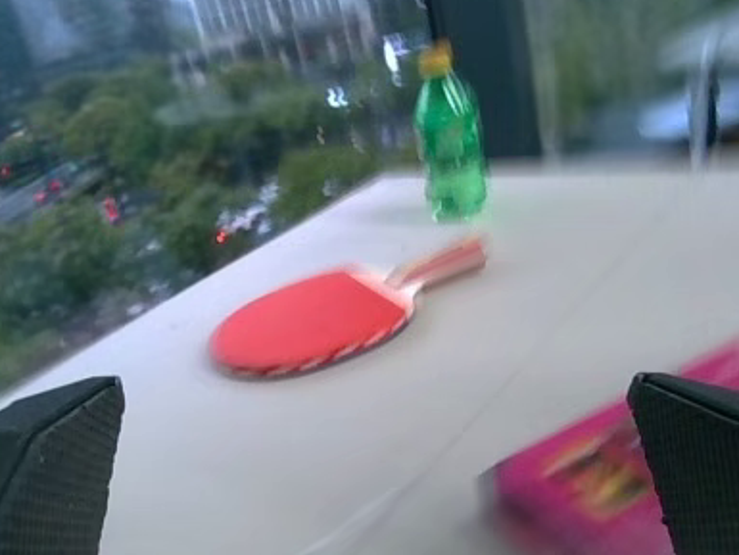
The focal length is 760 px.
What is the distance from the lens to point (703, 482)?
8.7cm

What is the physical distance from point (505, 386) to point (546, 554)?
0.504 feet

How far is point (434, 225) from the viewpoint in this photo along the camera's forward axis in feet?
2.544

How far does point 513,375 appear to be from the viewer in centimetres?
45.3

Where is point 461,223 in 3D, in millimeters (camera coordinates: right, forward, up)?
(88, 758, 51)

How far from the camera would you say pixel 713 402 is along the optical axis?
0.283ft

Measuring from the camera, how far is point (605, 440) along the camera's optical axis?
32.4cm

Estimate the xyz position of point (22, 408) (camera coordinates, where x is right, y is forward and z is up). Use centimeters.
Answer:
(-3.9, 8.0, -1.4)

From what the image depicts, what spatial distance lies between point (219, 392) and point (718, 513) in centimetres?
46.5

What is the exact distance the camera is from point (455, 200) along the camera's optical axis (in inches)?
29.45

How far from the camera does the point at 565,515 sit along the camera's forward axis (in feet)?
0.941

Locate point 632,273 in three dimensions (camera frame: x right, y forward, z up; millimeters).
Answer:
(186, 557, 2)

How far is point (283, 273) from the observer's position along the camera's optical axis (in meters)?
0.751

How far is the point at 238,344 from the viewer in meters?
0.571
